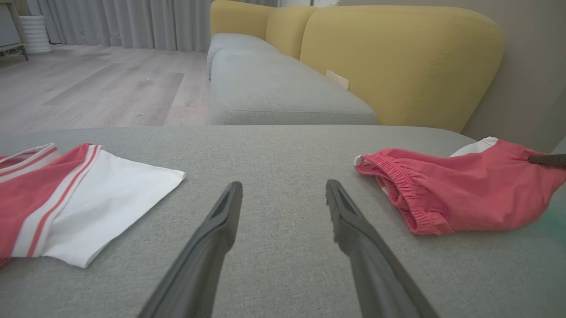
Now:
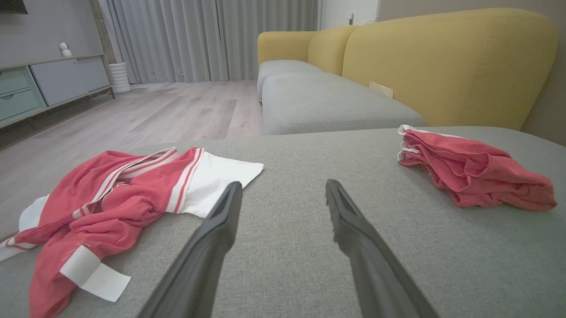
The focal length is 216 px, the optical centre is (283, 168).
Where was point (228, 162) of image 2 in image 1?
[134, 167]
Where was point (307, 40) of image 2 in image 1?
[265, 15]
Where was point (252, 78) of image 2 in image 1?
[204, 51]
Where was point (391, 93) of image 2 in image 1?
[347, 84]
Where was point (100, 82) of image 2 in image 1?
[8, 39]
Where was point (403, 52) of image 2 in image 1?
[361, 42]
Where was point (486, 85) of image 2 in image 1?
[437, 86]
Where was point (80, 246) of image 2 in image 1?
out of view
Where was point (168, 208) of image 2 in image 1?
[15, 251]
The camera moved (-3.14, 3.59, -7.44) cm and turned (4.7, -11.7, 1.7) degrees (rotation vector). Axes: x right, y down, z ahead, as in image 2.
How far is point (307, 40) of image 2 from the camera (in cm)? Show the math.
Same point in image 1: (265, 15)
Lens distortion: small
Without the rotation = (265, 15) rotated by (-4.7, 11.7, -1.7) degrees = (305, 40)
Shift in x = 305 - 307 = -2 px, too small to triangulate
Depth by eye ~ 263.3 cm
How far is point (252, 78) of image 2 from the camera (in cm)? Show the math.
Same point in image 1: (204, 51)
Lens distortion: small
Without the rotation = (204, 51) rotated by (-4.7, 11.7, -1.7) degrees = (250, 80)
Shift in x = 250 - 252 = -2 px, too small to triangulate
Depth by eye ~ 369.6 cm
